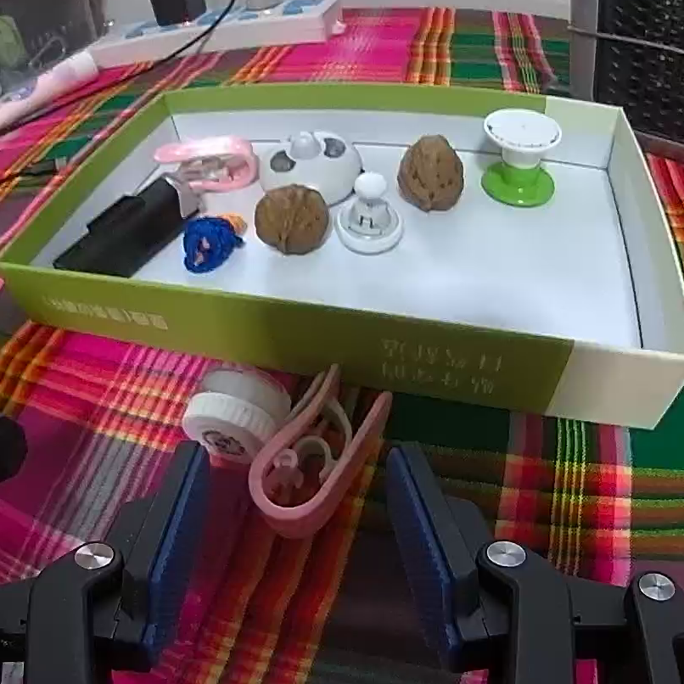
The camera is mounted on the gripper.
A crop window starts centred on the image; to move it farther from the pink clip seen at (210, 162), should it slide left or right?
right
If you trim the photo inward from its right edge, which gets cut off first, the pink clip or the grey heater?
the grey heater
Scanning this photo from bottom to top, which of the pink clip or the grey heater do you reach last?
the grey heater
